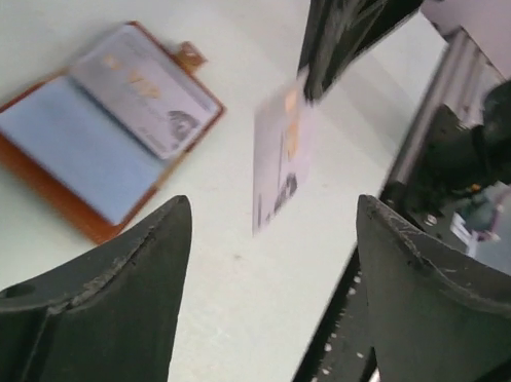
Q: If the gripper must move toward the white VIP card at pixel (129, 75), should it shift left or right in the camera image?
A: left
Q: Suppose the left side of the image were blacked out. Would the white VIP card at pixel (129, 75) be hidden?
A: yes
